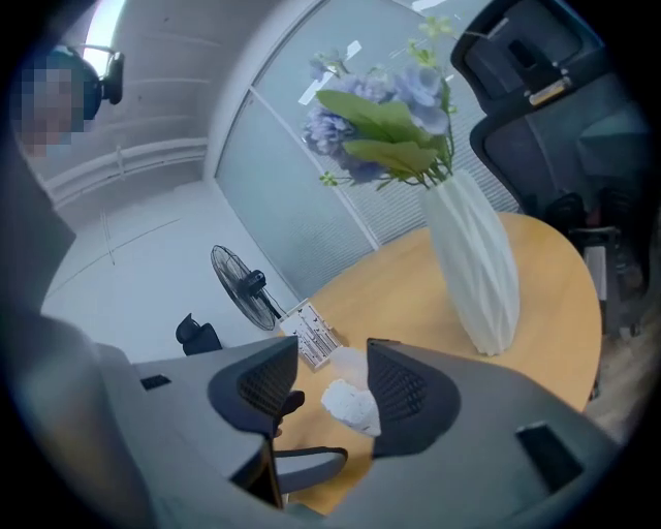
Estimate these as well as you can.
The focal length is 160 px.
### Depth-wise, the floor fan at (240, 281) or the spot at pixel (285, 286): which comes first?
the floor fan at (240, 281)

### From this vantage point, how far off is the spot at pixel (317, 212)?
1101 mm

### From the camera, how far is the spot at pixel (258, 272)?
1190 mm

### What depth would a depth sensor at the camera report for the spot at pixel (454, 314)?
216 mm

### Estimate how far from the lens the spot at pixel (245, 279) is.
1100 mm

### Work out how far the spot at pixel (362, 199) is from the camera's viewpoint.
913 mm

### Give me the range from the camera to the spot at pixel (262, 274).
1200 mm

